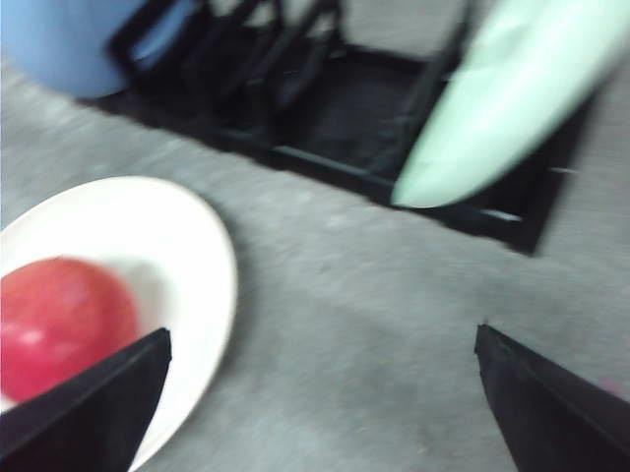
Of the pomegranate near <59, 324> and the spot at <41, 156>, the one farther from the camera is the spot at <41, 156>.
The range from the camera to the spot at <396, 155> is 26.4cm.
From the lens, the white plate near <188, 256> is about 29.7cm away.
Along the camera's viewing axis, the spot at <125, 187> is 31.7cm out.
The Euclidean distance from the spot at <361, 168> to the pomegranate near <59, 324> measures 18.7cm.
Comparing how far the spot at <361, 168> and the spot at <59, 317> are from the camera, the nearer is the spot at <59, 317>.
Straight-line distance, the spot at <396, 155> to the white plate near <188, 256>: 15.0cm.
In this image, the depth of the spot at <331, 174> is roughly 29.8cm.
